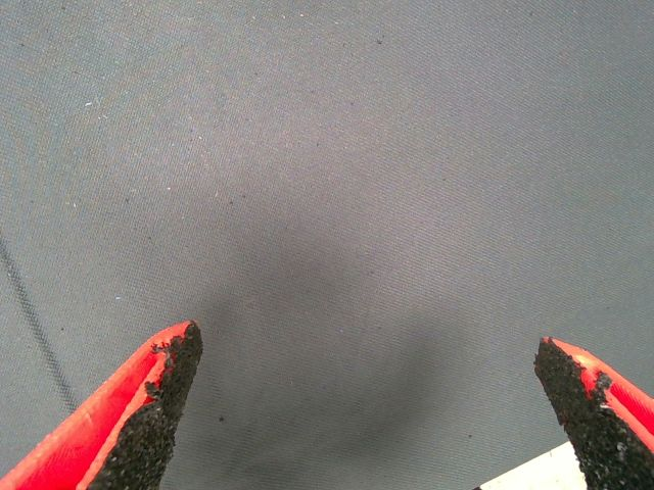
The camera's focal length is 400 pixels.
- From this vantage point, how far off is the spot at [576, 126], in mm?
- 178 millimeters
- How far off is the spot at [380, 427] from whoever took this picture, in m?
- 0.166 meters
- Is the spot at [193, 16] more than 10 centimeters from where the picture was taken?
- Yes
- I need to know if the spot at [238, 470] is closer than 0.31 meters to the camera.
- Yes
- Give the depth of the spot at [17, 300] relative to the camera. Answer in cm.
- 12.8 centimeters
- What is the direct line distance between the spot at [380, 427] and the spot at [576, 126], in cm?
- 15.9 centimeters
